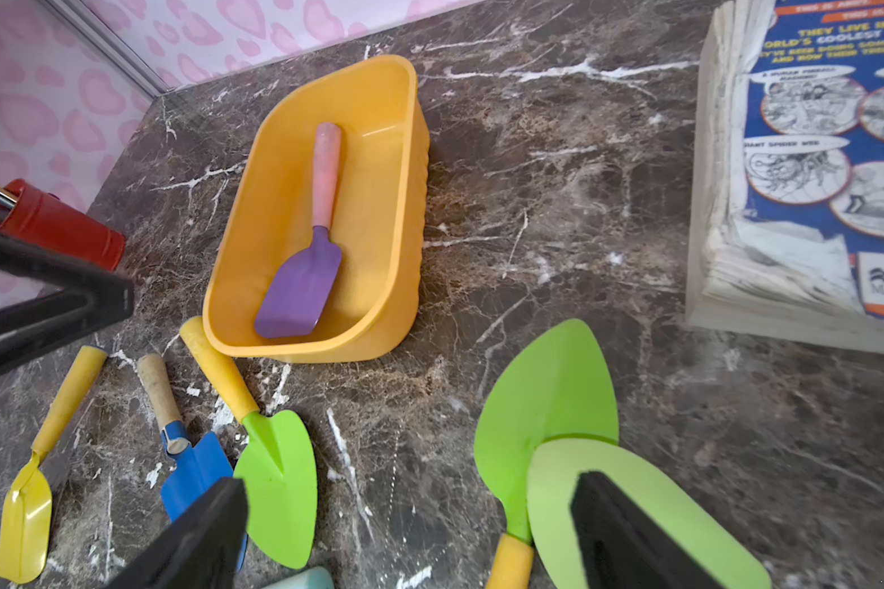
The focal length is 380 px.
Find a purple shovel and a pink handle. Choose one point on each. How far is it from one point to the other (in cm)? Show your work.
Purple shovel: at (296, 298), depth ≈ 31.2 cm
Pink handle: at (329, 135), depth ≈ 36.1 cm
Difference across the image ≈ 14.4 cm
Depth difference = 36.1 − 31.2 = 4.9 cm
Straight-line distance = √(difference across the image² + depth difference²) = √(14.4² + 4.9²) = 15.2 cm
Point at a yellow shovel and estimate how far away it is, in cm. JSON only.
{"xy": [25, 513], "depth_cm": 34.6}
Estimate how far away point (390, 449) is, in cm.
25.2
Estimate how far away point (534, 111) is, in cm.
31.6
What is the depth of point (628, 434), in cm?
20.2
